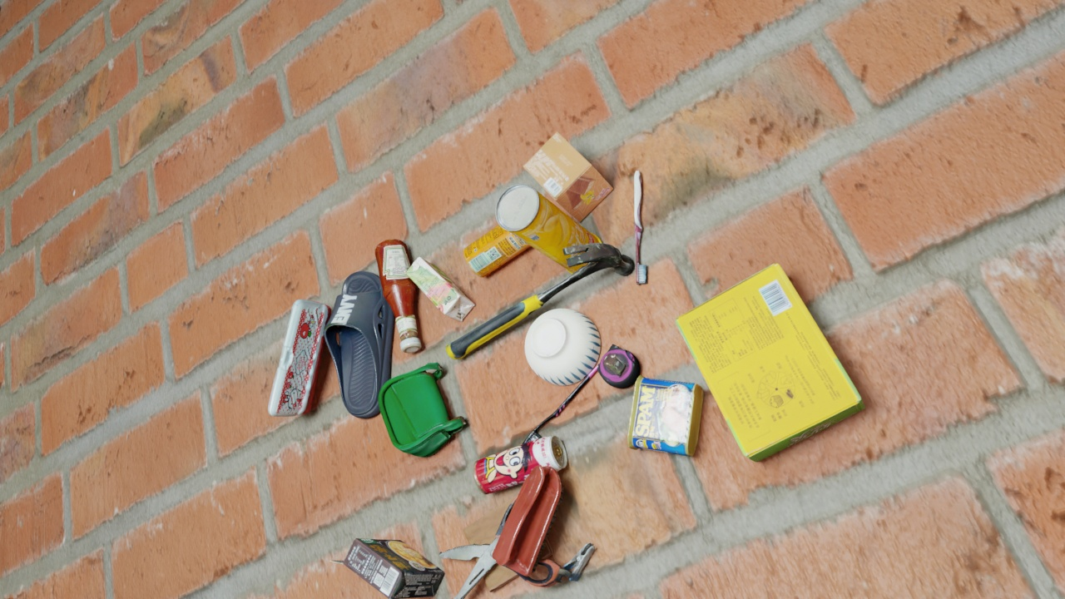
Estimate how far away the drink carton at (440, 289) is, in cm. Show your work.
Edges: (411, 264), (466, 316)
Actual size across the line of sight ≈ 12.7 cm
Apparent size = √((466 − 411)² + (316 − 264)²) = 76 px
Focal length ≈ 760 px
Distance from the camera = focal length × actual size / apparent size = 760 × 12.7 / 76 = 127.0 cm
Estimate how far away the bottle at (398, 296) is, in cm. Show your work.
Edges: (389, 239), (412, 353)
Actual size across the line of sight ≈ 20.0 cm
Apparent size = √((412 − 389)² + (353 − 239)²) = 116 px
Distance from the camera = focal length × actual size / apparent size = 760 × 20.0 / 116 = 131.0 cm
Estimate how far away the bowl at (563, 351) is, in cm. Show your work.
Edges: (562, 308), (562, 386)
Actual size across the line of sight ≈ 11.6 cm
Apparent size = 386 − 308 = 78 px
Distance from the camera = focal length × actual size / apparent size = 760 × 11.6 / 78 = 113.0 cm
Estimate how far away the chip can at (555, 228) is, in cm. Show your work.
Edges: (496, 206), (580, 267)
Actual size across the line of sight ≈ 15.1 cm
Apparent size = √((580 − 496)² + (267 − 206)²) = 104 px
Distance from the camera = focal length × actual size / apparent size = 760 × 15.1 / 104 = 110.3 cm
